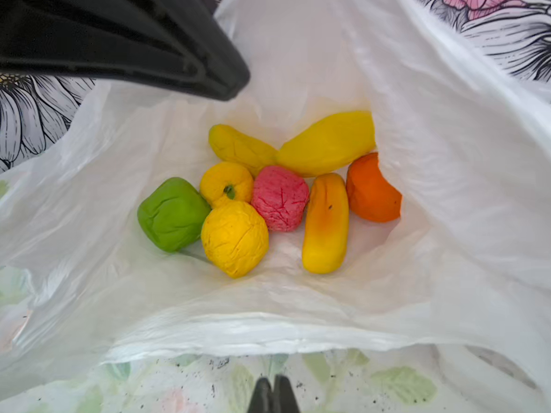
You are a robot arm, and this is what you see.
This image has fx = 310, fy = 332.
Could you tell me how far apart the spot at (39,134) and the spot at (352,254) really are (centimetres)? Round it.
56 cm
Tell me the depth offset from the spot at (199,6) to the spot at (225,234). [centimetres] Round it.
23 cm
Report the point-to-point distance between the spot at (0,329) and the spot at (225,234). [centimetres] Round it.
25 cm
